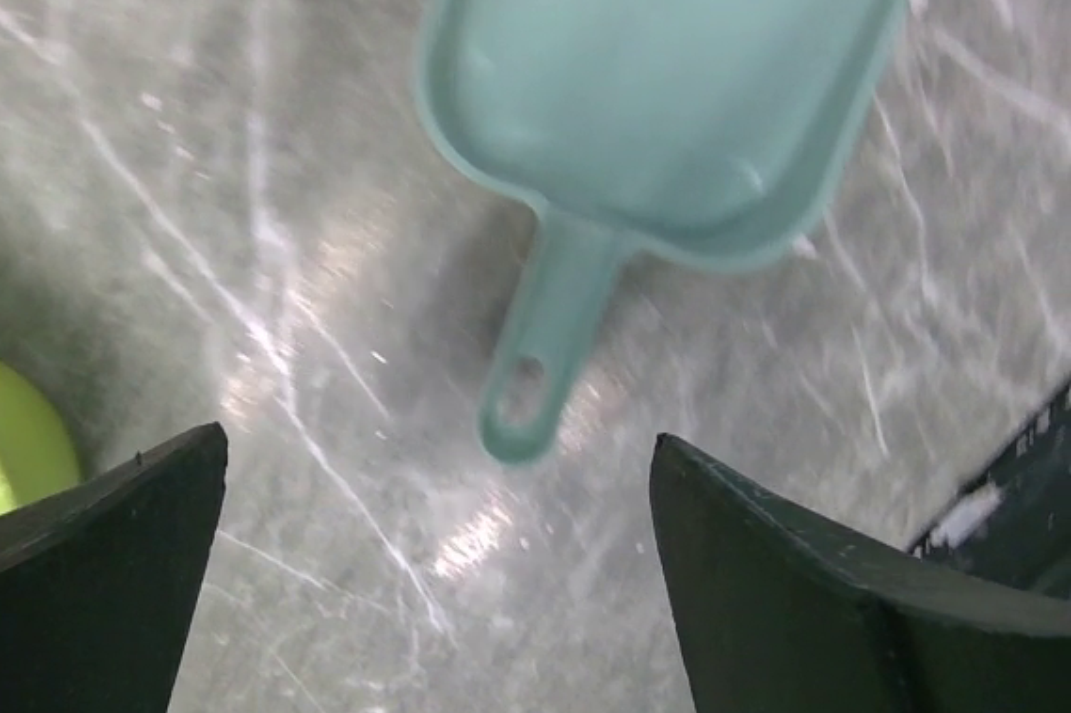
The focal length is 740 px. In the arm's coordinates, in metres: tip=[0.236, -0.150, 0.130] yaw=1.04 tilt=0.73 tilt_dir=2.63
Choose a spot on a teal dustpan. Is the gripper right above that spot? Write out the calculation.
Teal dustpan: pixel (654, 74)
Spot straight below the gripper: (460, 361)
Error right in the picture: about 0.066 m
Error up in the picture: about 0.101 m
Picture right, in the arm's axes = (cos(yaw), sin(yaw)) = (cos(1.04), sin(1.04)) = (0.506, 0.862)
Picture up, in the arm's axes = (-sin(yaw), cos(yaw)) = (-0.862, 0.506)
Move = error right * picture right + error up * picture up = 0.066 * (0.506, 0.862) + 0.101 * (-0.862, 0.506) = (-0.054, 0.108) m
Target = tip + move = (0.236, -0.150) + (-0.054, 0.108) = (0.182, -0.042) m
Length of the move = sqrt((-0.054)^2 + 0.108^2) = 0.121 m
Lined up (within 0.02 m)? 0.121 >= 0.02, so no
